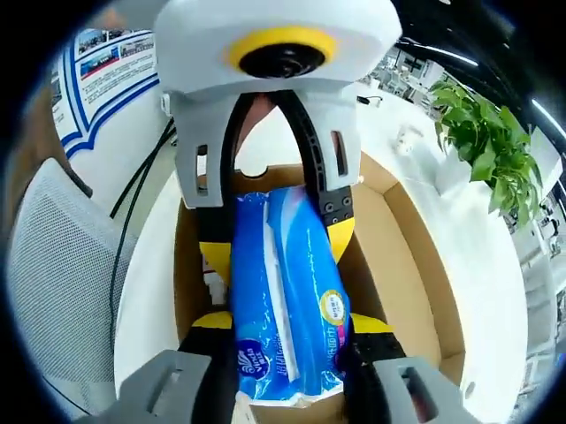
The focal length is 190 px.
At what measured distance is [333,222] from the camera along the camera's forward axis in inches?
4.22

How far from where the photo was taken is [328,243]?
0.337ft

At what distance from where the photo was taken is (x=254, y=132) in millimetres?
383

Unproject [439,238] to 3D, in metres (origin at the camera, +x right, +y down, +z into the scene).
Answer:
(0.293, 0.020, 0.288)

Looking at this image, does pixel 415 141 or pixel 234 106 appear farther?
pixel 415 141

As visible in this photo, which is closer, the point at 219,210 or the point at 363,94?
the point at 219,210

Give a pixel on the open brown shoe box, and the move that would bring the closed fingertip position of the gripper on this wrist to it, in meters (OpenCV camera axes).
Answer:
(402,256), offset (0.131, -0.019, 0.081)

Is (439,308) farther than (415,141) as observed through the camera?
No

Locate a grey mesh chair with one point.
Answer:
[62, 265]

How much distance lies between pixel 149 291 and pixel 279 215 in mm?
215

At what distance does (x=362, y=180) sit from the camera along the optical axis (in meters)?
0.246

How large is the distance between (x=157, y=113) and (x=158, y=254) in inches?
75.45

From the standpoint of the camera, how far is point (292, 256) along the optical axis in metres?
0.090

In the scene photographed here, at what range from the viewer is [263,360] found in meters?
0.067

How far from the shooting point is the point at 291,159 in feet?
1.113

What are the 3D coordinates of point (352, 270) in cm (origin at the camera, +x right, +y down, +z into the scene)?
(5.3, 3.8, 15.6)

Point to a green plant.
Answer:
(482, 132)

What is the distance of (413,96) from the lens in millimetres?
3406

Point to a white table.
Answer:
[482, 265]

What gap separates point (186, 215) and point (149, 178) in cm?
170.2

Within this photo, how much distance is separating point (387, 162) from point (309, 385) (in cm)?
46.1
